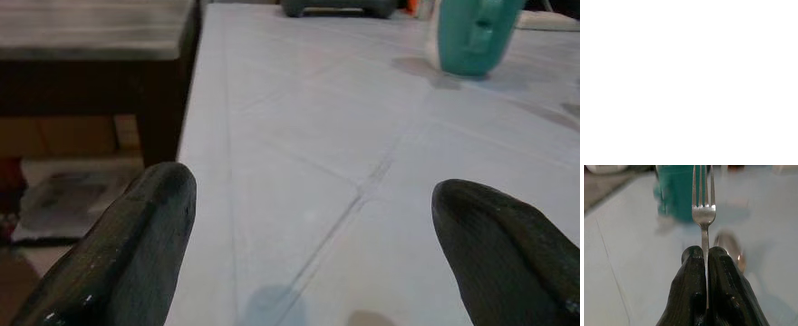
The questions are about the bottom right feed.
The polished steel fork at (703, 212) lies at a distance from the point at (768, 277) of about 3.9 inches.
From the point at (724, 268) to the point at (611, 211) it is 13.5 inches.
Measured from the camera, the point at (722, 257) is 2.9 inches away.
Comparing the polished steel fork at (703, 212) with the point at (671, 239), the object at greater depth is the point at (671, 239).
